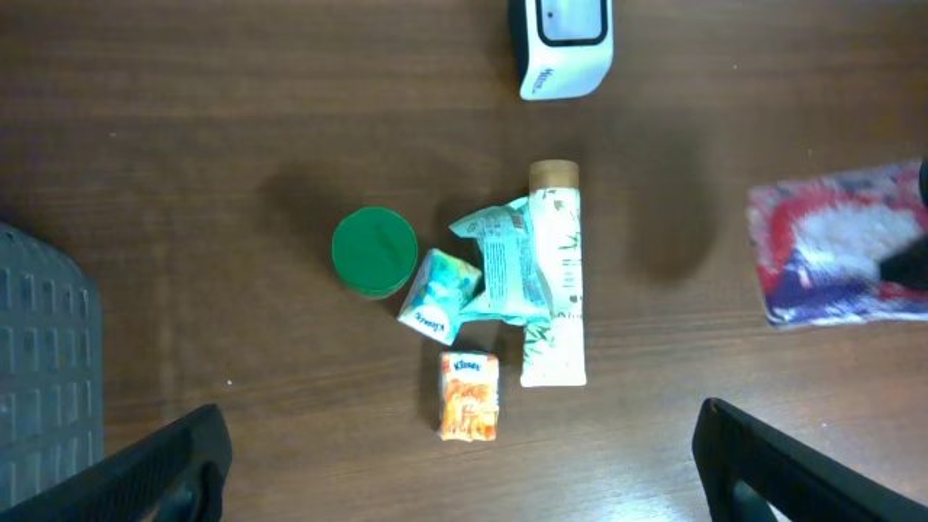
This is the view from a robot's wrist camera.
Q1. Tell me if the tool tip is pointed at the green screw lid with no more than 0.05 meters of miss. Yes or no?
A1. No.

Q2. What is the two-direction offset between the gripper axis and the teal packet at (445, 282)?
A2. Left by 0.018 meters / down by 0.128 meters.

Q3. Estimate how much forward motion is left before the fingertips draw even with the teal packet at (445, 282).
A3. Approx. 0.298 meters.

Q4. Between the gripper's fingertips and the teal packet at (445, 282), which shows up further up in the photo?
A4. The teal packet at (445, 282).

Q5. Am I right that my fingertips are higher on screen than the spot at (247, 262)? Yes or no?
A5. No.

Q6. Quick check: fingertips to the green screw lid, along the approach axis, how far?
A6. Approx. 0.260 meters.

